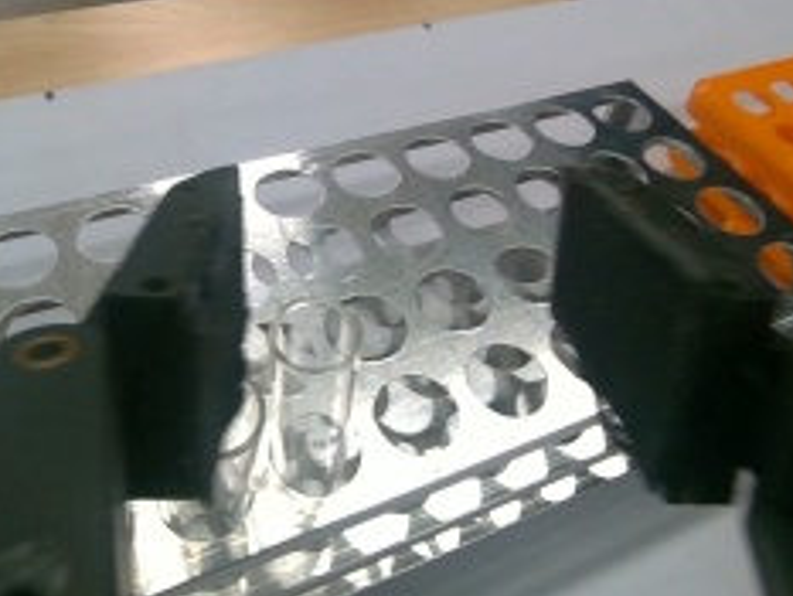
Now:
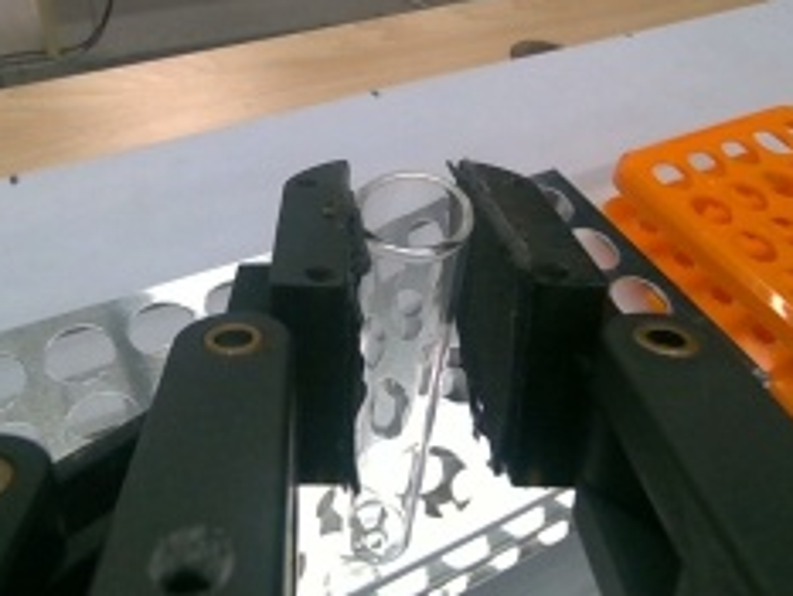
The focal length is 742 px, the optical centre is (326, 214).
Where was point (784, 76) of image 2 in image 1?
out of view
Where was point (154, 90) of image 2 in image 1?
[196, 19]
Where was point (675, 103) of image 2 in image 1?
[746, 47]
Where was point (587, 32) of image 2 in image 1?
out of view
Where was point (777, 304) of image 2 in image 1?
out of view
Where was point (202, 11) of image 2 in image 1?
out of view
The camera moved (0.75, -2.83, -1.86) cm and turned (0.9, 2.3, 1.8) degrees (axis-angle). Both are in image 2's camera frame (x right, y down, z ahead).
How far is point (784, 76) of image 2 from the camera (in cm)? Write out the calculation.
In image 1: out of view, so can't triangulate
Depth by eye: about 47.9 cm
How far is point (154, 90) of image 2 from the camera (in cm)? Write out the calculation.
In image 1: (196, 19)
Lens distortion: small
With the camera's turn undone = (196, 19) rotated by (-0.9, -2.3, -1.8) degrees = (160, 35)
Parallax in y = 35 - 90 = -55 px
Pixels from centre = 35 - 214 = -179 px
Depth = (focal length * move down - pixels from centre * move ahead) / parallax = (742 * (-2.83) - (-179) * (-1.86)) / (-55) = (-2099.86 - 332.94) / (-55) = -2432.8 / (-55) = 44.2 cm
